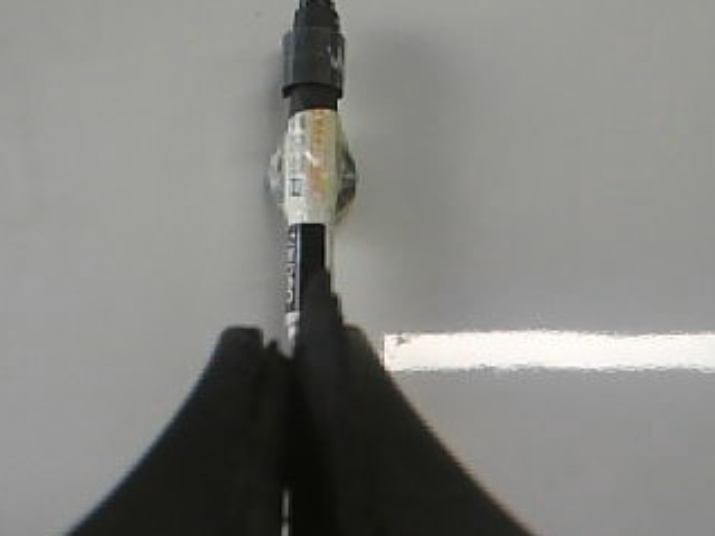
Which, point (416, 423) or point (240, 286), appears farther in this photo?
point (240, 286)

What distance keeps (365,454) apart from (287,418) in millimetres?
22

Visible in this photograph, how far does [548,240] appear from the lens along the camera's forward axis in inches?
14.79

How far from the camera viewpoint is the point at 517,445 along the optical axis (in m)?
0.37

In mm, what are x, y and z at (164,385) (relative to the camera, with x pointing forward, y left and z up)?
(364, 64, -38)

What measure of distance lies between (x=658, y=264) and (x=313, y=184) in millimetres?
128

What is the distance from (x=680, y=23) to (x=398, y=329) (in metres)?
0.15

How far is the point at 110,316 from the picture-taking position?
36.6 centimetres

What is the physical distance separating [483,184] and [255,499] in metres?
0.30

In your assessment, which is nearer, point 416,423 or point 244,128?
point 416,423

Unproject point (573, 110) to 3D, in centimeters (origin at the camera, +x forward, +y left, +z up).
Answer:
(38.2, -7.5, 5.5)

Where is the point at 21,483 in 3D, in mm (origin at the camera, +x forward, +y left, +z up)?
(358, 109, -69)

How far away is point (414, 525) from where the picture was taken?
3.24 inches

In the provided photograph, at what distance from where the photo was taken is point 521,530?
0.275 ft

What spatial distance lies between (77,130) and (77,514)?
127mm

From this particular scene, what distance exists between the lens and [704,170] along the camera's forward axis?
1.249ft

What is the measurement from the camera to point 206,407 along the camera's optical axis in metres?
0.10

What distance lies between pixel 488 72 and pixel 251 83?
83 mm

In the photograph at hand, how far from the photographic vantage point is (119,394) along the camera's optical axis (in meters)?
0.36

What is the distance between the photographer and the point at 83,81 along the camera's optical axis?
1.236 feet

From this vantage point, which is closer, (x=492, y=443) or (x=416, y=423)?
(x=416, y=423)
